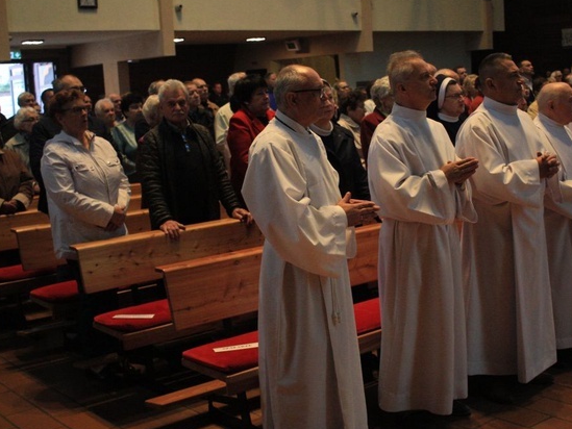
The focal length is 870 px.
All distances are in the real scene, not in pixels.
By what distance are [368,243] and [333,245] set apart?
1.65 m

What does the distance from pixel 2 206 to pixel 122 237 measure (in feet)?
6.58

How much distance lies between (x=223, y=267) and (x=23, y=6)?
7.97m

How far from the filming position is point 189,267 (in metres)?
4.43

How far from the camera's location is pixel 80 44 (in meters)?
15.1

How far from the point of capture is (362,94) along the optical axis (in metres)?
7.61

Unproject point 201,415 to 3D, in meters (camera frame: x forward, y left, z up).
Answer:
(4.58, 0.44, -1.06)

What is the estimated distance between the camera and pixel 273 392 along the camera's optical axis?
3634 millimetres

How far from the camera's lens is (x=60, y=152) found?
5274 mm

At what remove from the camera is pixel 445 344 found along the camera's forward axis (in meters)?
4.10

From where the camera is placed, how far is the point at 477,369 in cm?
450

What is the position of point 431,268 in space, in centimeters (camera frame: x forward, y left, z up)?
(412, -70, -26)

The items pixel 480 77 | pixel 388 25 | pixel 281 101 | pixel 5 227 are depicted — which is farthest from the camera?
pixel 388 25

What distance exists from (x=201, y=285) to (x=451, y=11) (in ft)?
42.3

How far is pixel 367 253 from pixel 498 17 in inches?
517

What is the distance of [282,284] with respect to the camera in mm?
3613

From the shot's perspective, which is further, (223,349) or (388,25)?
(388,25)

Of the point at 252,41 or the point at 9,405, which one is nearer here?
the point at 9,405

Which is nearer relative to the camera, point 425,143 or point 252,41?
point 425,143

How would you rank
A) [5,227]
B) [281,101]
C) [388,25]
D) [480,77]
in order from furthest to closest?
[388,25]
[5,227]
[480,77]
[281,101]

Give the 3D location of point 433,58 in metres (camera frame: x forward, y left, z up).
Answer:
(16.84, -2.90, 3.05)

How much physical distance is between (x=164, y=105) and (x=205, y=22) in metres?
8.21

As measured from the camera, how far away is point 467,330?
453cm
